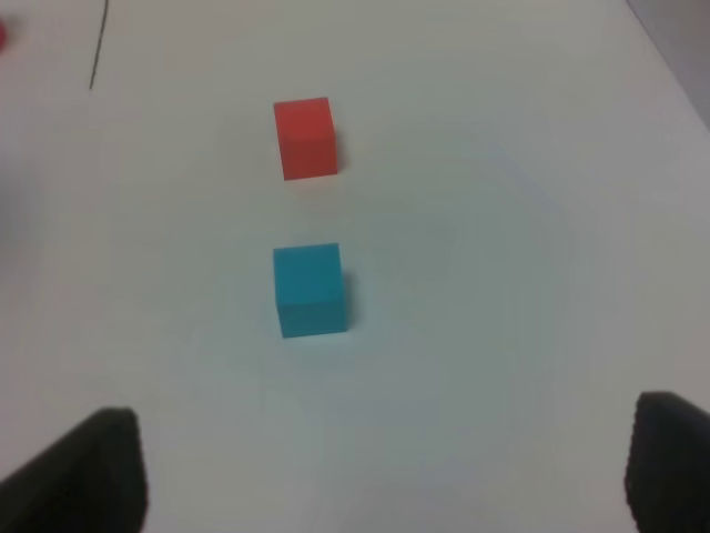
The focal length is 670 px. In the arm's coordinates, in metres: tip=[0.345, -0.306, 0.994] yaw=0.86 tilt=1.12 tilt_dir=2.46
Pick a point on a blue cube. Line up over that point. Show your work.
Blue cube: at (308, 289)
Going straight down, the gripper lands: below the image
Gap right in the image ≈ -0.032 m
Gap up in the image ≈ 0.197 m
Image right, in the arm's axes = (cos(yaw), sin(yaw)) = (cos(0.86), sin(0.86)) = (0.652, 0.758)
Image up, in the arm's axes = (-sin(yaw), cos(yaw)) = (-0.758, 0.652)
Move = gap right · image right + gap up · image up = -0.032 · (0.652, 0.758) + 0.197 · (-0.758, 0.652) = (-0.170, 0.104) m
Target = tip + move = (0.345, -0.306) + (-0.170, 0.104) = (0.175, -0.202) m
Length of the move = √((-0.170)² + 0.104²) = 0.199 m
Already lined up (within 0.02 m)? 0.199 ≥ 0.02, so no
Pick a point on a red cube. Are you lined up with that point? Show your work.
Red cube: at (305, 136)
Going straight down, the gripper lands: below the image
Gap right in the image ≈ -0.037 m
Gap up in the image ≈ 0.332 m
Image right, in the arm's axes = (cos(yaw), sin(yaw)) = (cos(0.86), sin(0.86)) = (0.652, 0.758)
Image up, in the arm's axes = (-sin(yaw), cos(yaw)) = (-0.758, 0.652)
Move = gap right · image right + gap up · image up = -0.037 · (0.652, 0.758) + 0.332 · (-0.758, 0.652) = (-0.276, 0.188) m
Target = tip + move = (0.345, -0.306) + (-0.276, 0.188) = (0.069, -0.118) m
Length of the move = √((-0.276)² + 0.188²) = 0.334 m
Lined up (within 0.02 m)? 0.334 ≥ 0.02, so no
